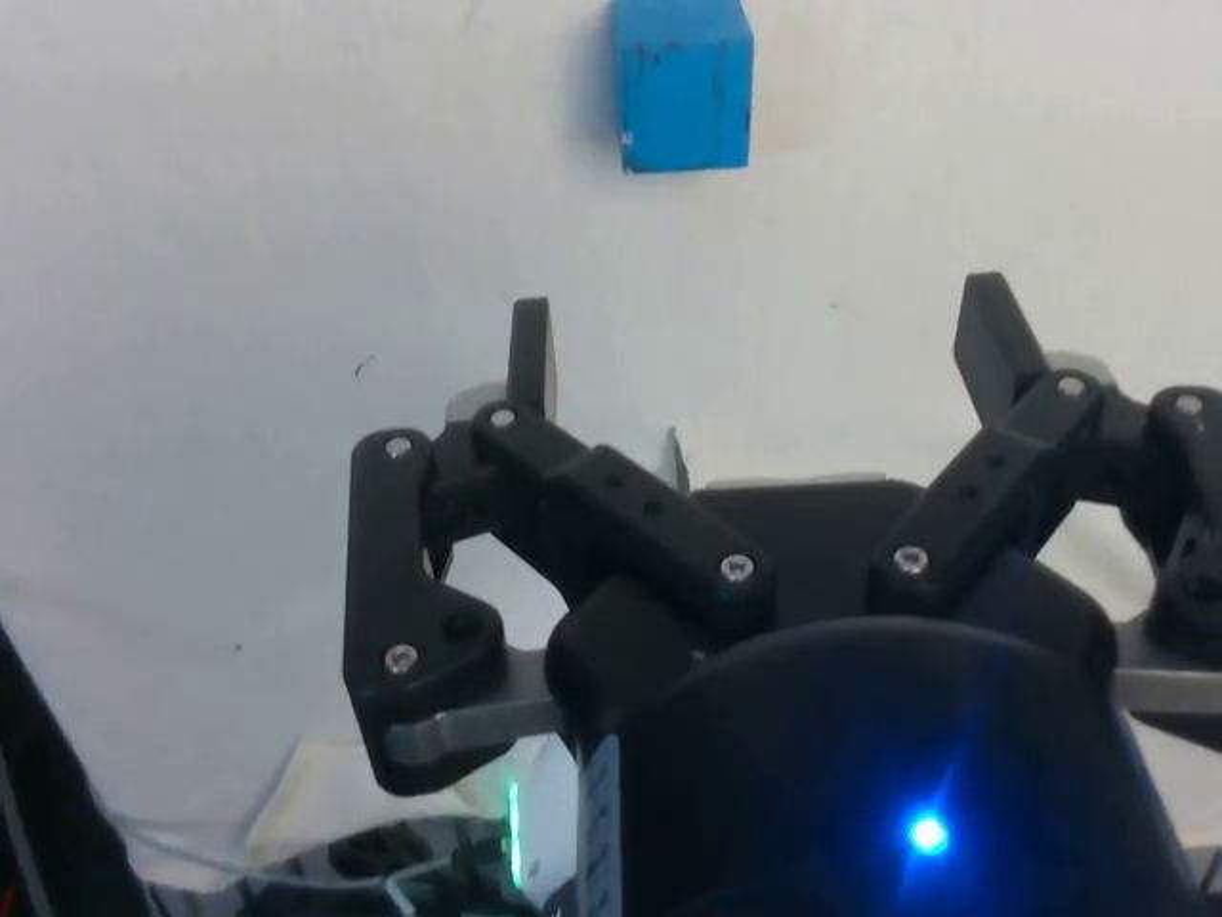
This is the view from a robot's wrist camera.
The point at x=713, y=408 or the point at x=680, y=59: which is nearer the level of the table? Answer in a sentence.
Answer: The point at x=713, y=408 is lower.
